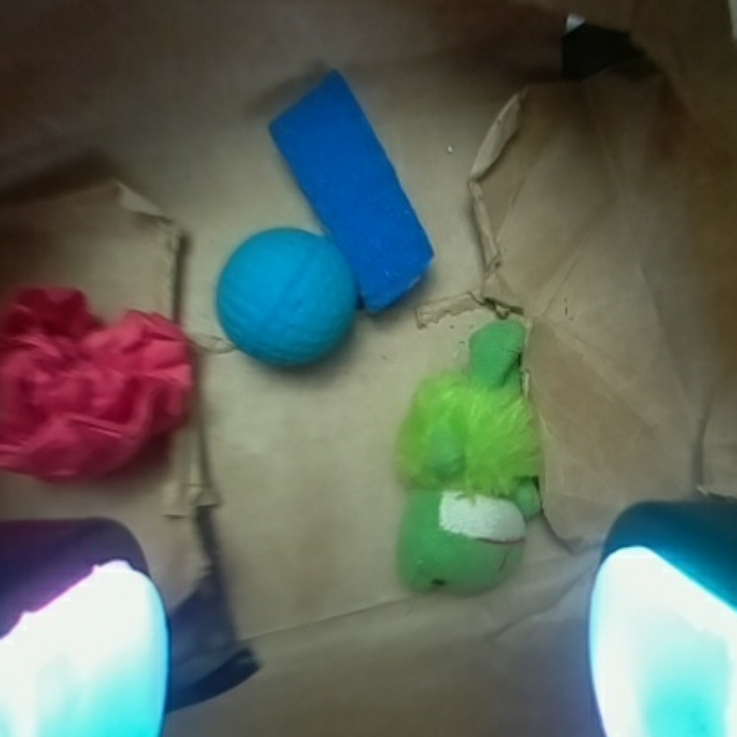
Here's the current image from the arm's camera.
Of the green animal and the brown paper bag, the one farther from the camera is the brown paper bag.
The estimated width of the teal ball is 3.8 cm.
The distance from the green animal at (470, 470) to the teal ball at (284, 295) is 6.7 cm.
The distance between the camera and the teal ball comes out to 15.5 cm.
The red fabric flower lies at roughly 14.3 cm from the camera.
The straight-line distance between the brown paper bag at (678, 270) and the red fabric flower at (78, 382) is 17.9 cm.
